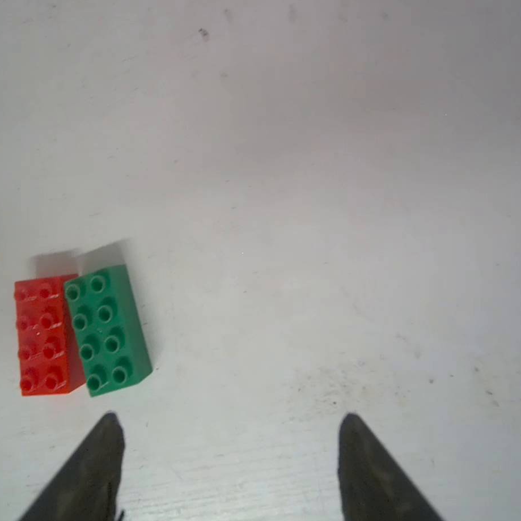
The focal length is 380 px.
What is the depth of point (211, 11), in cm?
23.5
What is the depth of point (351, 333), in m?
0.207
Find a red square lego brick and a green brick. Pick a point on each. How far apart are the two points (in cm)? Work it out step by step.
Red square lego brick: pixel (52, 372), depth ~ 22.0 cm
Green brick: pixel (105, 321), depth ~ 21.2 cm
Difference in the image plane ~ 4.5 cm
Depth difference = 22.0 - 21.2 = 0.8 cm
Distance = sqrt(difference in the image plane**2 + depth difference**2) = sqrt(4.5**2 + 0.8**2) = 4.6 cm
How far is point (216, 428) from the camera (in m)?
0.219
